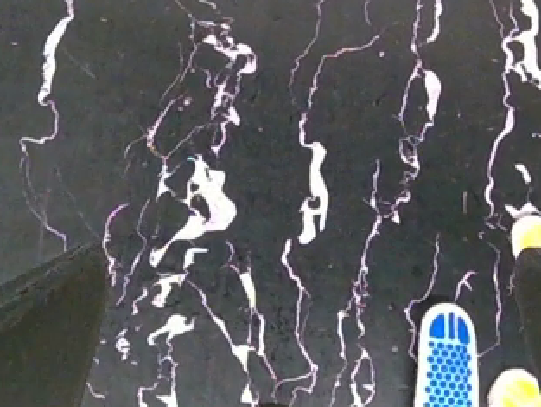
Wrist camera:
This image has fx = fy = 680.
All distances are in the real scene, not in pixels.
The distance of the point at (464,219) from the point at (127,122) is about 179 mm.
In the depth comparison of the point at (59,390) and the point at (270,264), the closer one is the point at (59,390).
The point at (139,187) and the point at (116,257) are 36 mm apart.
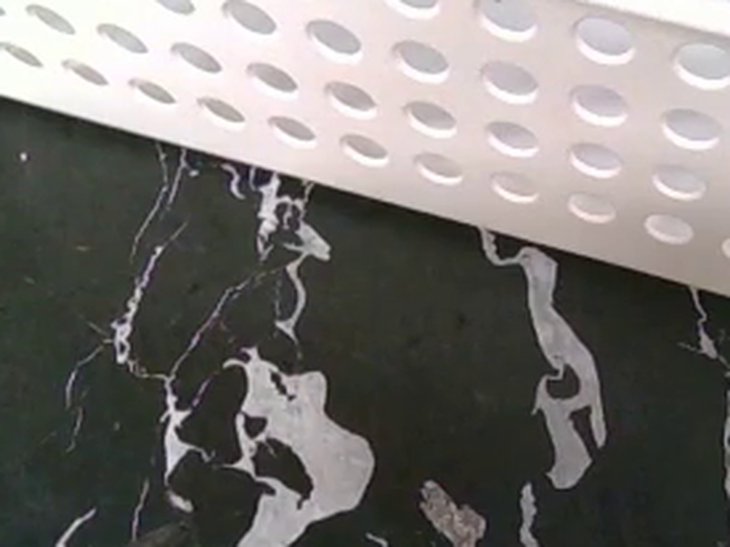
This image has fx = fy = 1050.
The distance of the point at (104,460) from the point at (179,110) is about 71 mm.
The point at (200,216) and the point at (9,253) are 40 mm apart.
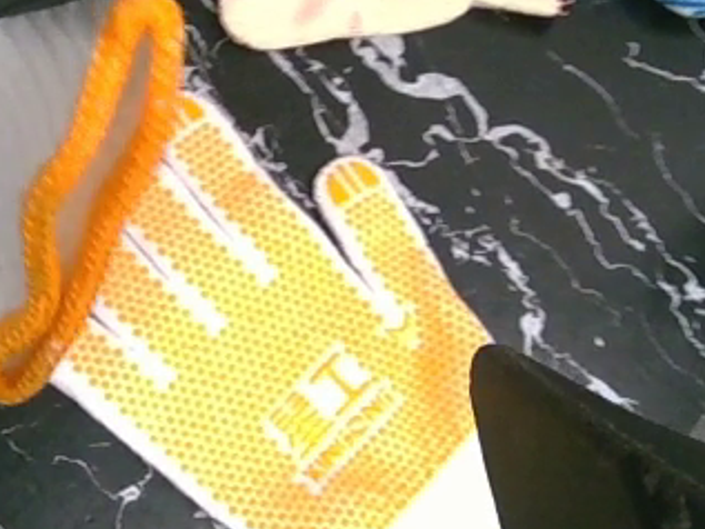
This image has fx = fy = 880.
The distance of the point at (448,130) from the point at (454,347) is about 91 mm.
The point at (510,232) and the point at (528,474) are 245 mm apart.
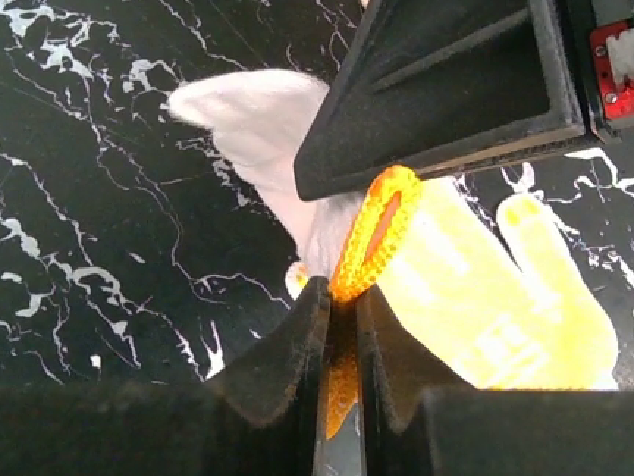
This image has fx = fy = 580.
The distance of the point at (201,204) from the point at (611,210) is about 247 mm.
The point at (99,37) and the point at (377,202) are 304 mm apart.
